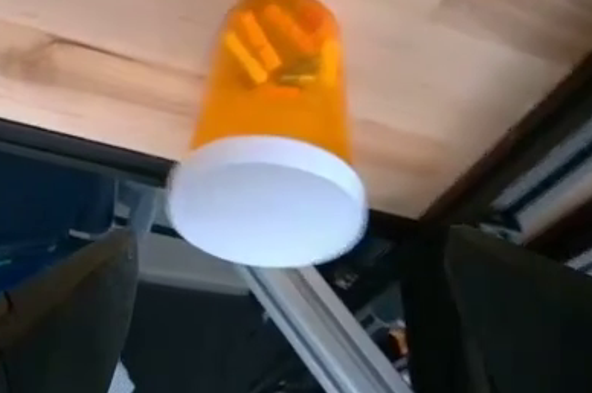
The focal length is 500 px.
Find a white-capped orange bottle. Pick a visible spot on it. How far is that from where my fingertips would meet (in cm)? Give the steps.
Where the fingertips would meet: at (299, 244), depth ≈ 10.9 cm
White-capped orange bottle: at (267, 204), depth ≈ 11.6 cm
Ahead = object depth − fingertip depth = 11.6 − 10.9 = 0.7 cm
Right of the fingertips ≈ -0.7 cm
Down from the fingertips ≈ -0.8 cm
Straight-line distance = √(ahead² + right² + down²) = √(0.7² + (-0.7)² + (-0.8)²) = 1.3 cm
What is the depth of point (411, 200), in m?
0.234
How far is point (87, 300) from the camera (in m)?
0.080
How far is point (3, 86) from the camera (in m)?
0.198
